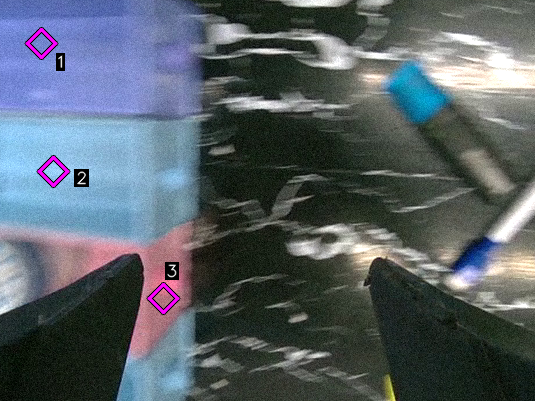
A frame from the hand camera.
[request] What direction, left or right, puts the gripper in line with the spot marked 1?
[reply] left
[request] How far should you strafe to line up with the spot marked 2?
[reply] left by 16.4 cm
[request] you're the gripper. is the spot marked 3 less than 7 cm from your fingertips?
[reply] no
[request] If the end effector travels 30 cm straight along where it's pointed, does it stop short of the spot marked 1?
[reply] no
